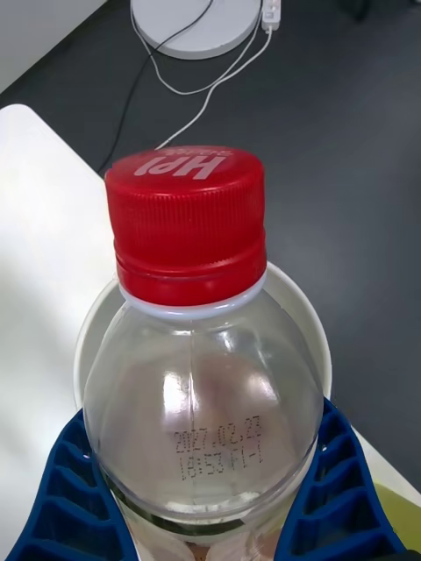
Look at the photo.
### Please compute the straight-line distance between the gray bin @ <297, 302> and the spot at pixel <110, 53>. (Unit: meters) Answer in JSON.
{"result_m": 1.77}

### Range to the spot at pixel <228, 110> (meters)? Answer in JSON.
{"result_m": 1.46}

### Does the gray bin @ <297, 302> appear closer to the camera than the spot at pixel <295, 161> in this picture? Answer in JSON.
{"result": true}

### Depth of the spot at pixel <403, 148> from the viewer (meters)? Answer in JSON.
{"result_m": 1.35}

### How much distance lies between the spot at pixel <403, 148> and the spot at pixel <341, 93>, point to point (meters)? Answer in JSON.
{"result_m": 0.35}

